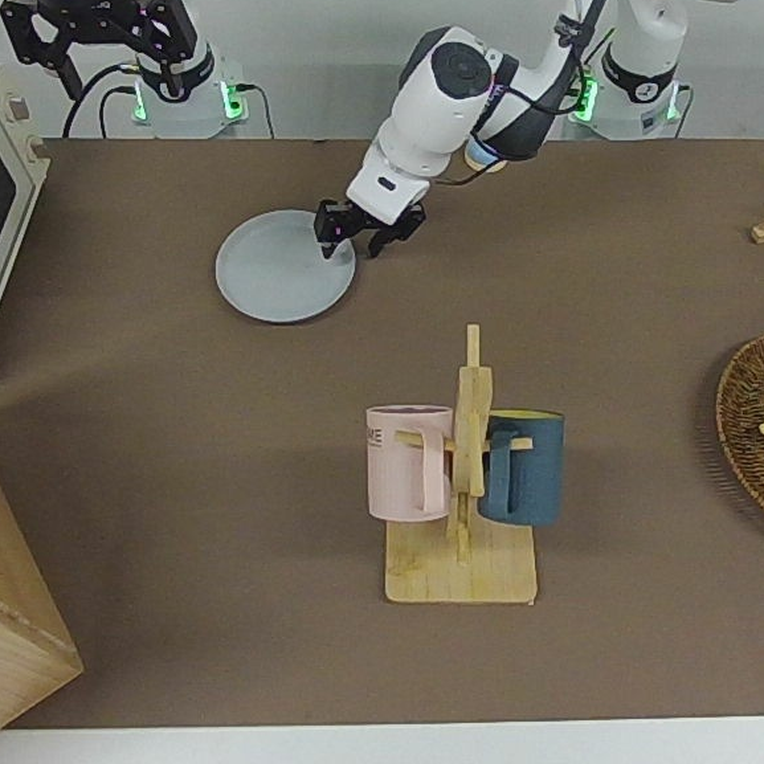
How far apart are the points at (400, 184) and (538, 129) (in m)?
0.169
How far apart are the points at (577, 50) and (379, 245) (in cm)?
36.6
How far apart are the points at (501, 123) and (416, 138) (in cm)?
11.2
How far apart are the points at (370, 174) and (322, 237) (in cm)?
15.4
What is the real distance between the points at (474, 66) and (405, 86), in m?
0.076
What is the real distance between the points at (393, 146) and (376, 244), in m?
0.228
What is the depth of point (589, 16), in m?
0.888
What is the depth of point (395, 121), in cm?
88.5
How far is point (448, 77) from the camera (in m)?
0.827
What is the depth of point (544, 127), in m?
0.928
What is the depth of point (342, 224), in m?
1.039
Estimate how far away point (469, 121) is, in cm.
86.0
